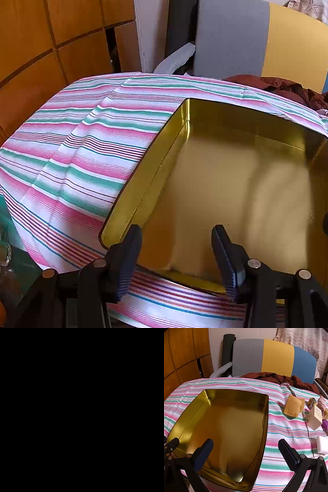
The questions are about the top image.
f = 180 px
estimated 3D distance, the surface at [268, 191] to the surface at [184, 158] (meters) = 0.136
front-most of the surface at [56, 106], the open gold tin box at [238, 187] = open gold tin box at [238, 187]
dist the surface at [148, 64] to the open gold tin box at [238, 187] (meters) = 1.369
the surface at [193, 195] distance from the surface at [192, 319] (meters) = 0.151
